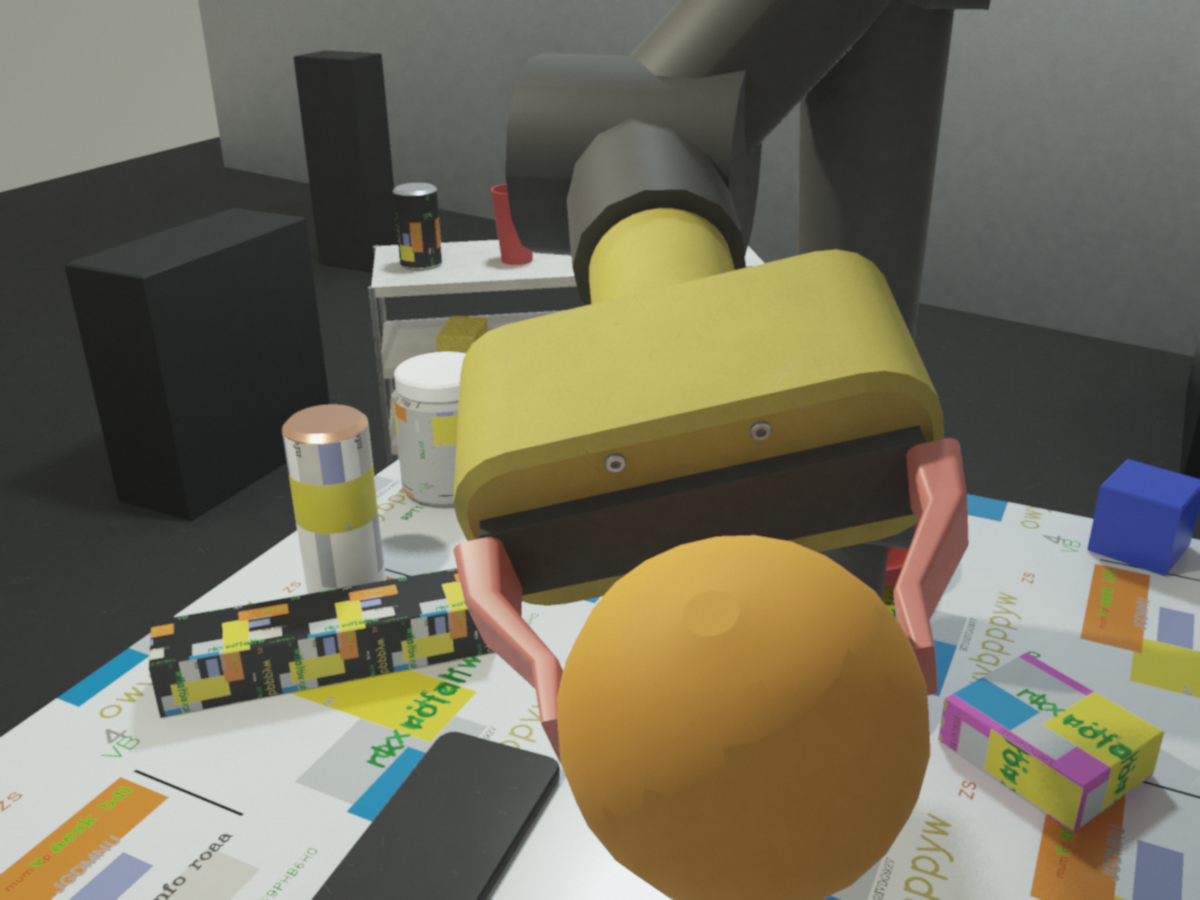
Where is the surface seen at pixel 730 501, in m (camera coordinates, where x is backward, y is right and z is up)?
(-0.265, 0.030, -0.012)

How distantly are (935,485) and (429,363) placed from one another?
66.7cm

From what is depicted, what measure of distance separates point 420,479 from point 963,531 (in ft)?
2.169

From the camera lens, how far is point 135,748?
0.640 m

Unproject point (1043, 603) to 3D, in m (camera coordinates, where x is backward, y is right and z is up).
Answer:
(-0.758, 0.297, -0.103)

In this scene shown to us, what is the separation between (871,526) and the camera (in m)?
0.282

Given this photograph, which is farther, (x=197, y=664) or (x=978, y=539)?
(x=978, y=539)

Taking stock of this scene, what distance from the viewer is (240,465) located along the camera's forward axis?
2.509m

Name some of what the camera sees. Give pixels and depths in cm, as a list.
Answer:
- can (334, 497): 71.1 cm
- block (1145, 516): 77.8 cm

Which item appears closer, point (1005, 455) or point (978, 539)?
point (978, 539)

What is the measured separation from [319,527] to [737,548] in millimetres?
546

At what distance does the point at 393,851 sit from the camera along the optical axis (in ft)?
1.831

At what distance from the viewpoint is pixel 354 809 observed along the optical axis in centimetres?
59.5

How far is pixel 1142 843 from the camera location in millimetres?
568

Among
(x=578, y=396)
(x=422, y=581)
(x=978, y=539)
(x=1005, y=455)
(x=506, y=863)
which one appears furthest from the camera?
(x=1005, y=455)

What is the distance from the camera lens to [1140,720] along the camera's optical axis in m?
0.605

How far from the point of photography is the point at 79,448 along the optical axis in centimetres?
273.3

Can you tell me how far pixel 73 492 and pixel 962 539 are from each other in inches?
102.59
